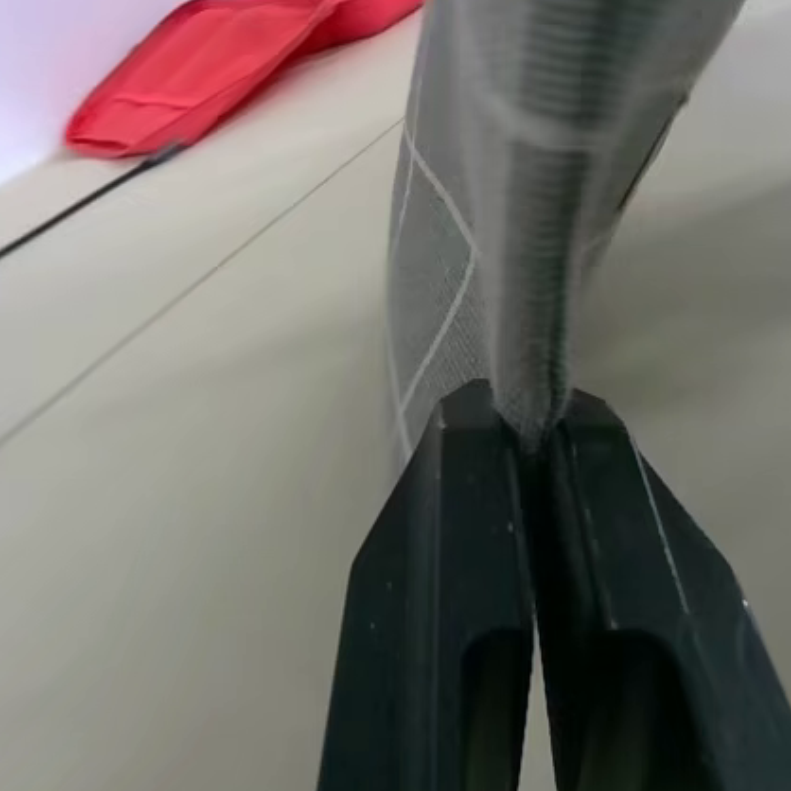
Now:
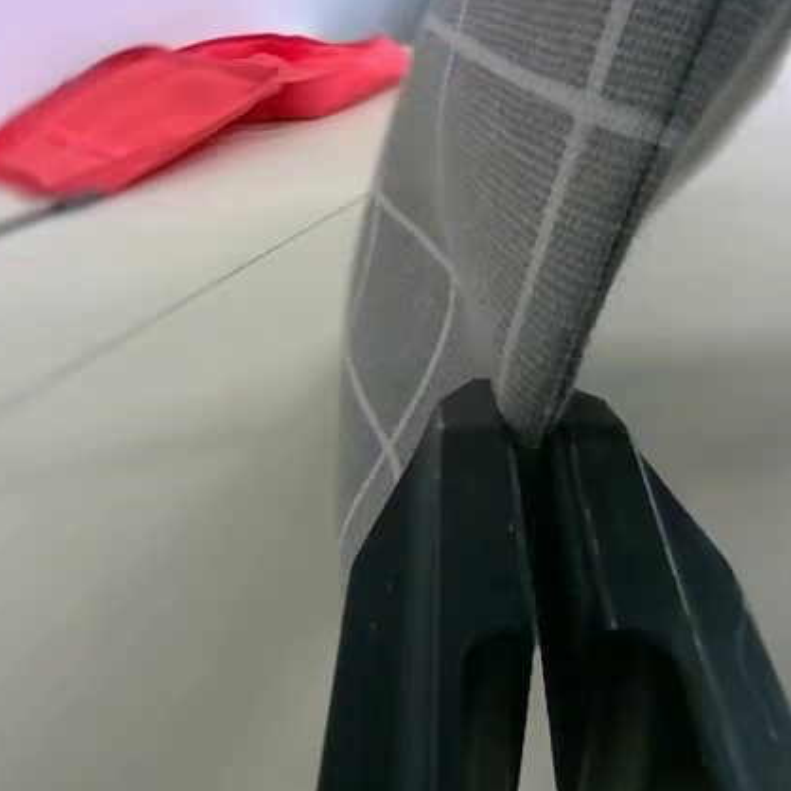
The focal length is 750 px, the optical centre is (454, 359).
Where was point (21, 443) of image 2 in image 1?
[133, 374]
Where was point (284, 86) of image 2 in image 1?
[339, 6]
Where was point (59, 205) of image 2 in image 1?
[145, 162]
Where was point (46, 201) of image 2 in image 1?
[132, 162]
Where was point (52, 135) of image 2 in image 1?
[129, 98]
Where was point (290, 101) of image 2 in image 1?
[347, 21]
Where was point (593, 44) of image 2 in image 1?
moved
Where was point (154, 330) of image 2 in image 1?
[240, 257]
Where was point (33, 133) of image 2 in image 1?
[112, 100]
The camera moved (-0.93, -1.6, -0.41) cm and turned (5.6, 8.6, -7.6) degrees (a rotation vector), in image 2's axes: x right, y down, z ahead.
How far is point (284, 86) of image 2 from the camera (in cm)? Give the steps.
In image 1: (339, 6)
Lens distortion: small
With the camera's turn undone = (339, 6) rotated by (-5.6, -8.6, 7.6) degrees = (271, 64)
Shift in y = 64 − 86 = -22 px
Pixels from centre = 64 − 359 = -295 px
Depth = (focal length × move down − pixels from centre × move ahead) ÷ shift = (750 × (-1.6) − (-295) × (-0.41)) ÷ (-22) = (-1200 − 120.95) ÷ (-22) = -1320.95 ÷ (-22) = 60.0 cm
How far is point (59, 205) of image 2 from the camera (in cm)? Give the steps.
In image 1: (145, 162)
Lens distortion: small
With the camera's turn undone = (145, 162) rotated by (-5.6, -8.6, 7.6) degrees = (40, 179)
Shift in y = 179 − 205 = -26 px
Pixels from centre = 179 − 359 = -180 px
Depth = (focal length × move down − pixels from centre × move ahead) ÷ shift = (750 × (-1.6) − (-180) × (-0.41)) ÷ (-26) = (-1200 − 73.8) ÷ (-26) = -1273.8 ÷ (-26) = 49.0 cm
